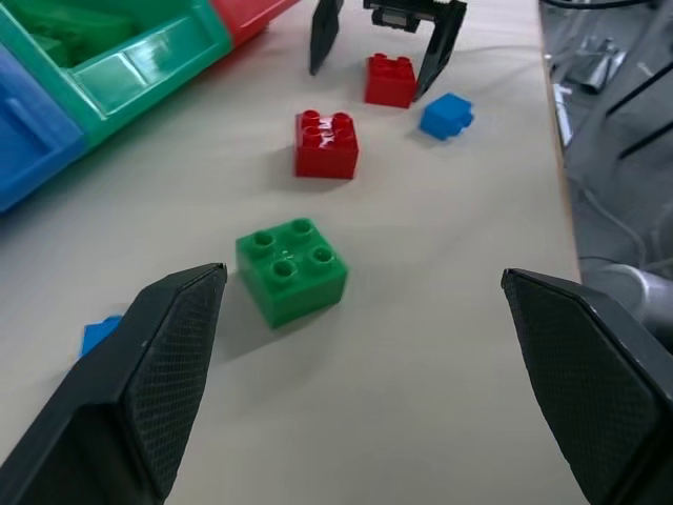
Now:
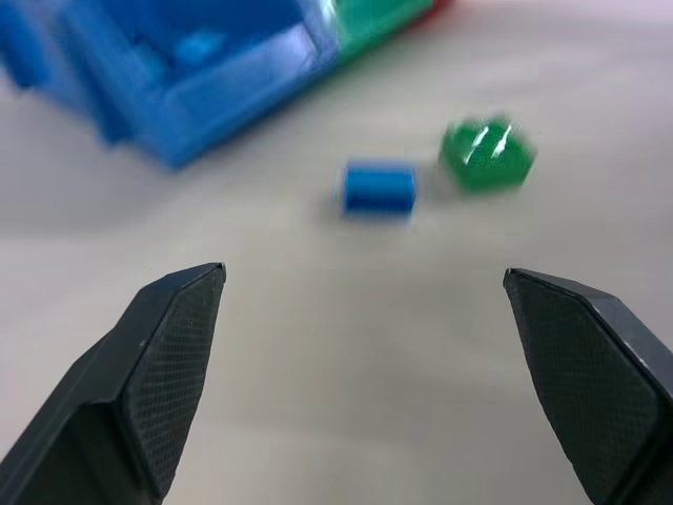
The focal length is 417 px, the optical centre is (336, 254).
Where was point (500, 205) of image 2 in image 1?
[296, 348]
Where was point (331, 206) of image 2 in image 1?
hidden
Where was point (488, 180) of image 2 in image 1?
[281, 312]
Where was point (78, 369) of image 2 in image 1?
on the gripper
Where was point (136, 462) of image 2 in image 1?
on the gripper
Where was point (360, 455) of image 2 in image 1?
out of view
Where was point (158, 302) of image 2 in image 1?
on the gripper
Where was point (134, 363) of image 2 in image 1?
on the gripper
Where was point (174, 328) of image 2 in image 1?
on the gripper
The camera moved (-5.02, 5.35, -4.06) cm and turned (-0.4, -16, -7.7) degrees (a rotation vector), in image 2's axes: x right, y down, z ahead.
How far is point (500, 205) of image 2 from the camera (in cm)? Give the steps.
Match in image 1: (296, 348)
Lens distortion: small
With the camera's turn undone = (296, 348) rotated by (0.4, 16, 7.7) degrees = (401, 347)
Parallax in y = 347 − 205 = 142 px
Pixels from centre = 347 − 254 = 93 px
Depth = (focal length × move down − pixels from centre × move ahead) / parallax = (417 × 5.35 − 93 × (-4.06)) / 142 = (2230.95 − (-377.58)) / 142 = 2608.53 / 142 = 18.4 cm
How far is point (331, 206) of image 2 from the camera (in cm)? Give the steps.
Match in image 1: hidden, so can't triangulate
Estimated depth ≈ 18.2 cm
